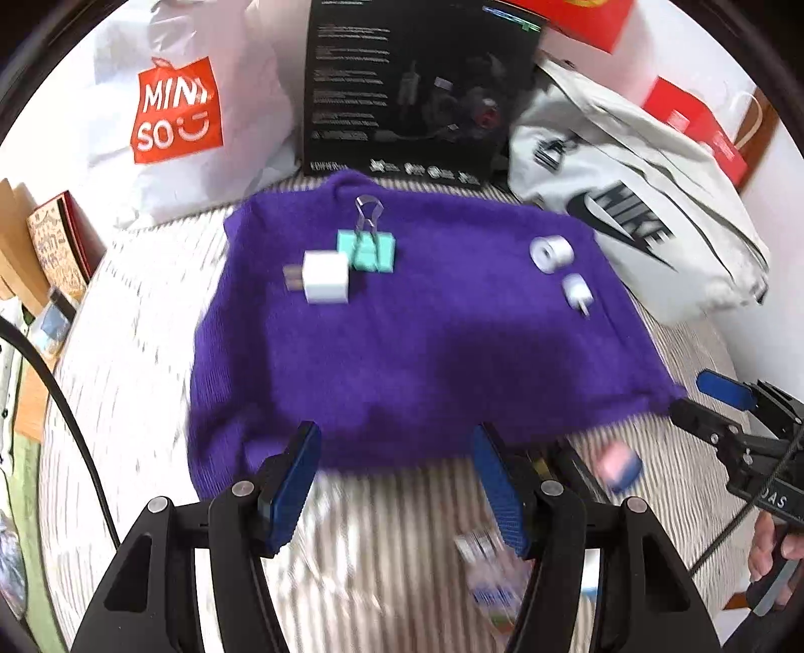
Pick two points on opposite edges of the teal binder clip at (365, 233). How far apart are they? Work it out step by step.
Actual size ~ 4.0 cm
Edge pixels: (338, 231), (392, 235)
Size in the image = sqrt((392 - 338)**2 + (235 - 231)**2) = 54 px
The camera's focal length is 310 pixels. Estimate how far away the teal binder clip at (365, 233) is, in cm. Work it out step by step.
Distance from the camera = focal length * actual size / size in the image = 310 * 4.0 / 54 = 23.0 cm
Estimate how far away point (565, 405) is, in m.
0.199
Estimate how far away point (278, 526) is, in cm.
6.6
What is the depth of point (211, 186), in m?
0.217
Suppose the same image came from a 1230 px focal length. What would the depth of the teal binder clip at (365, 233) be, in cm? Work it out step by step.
Distance from the camera = focal length * actual size / size in the image = 1230 * 4.0 / 54 = 91.1 cm
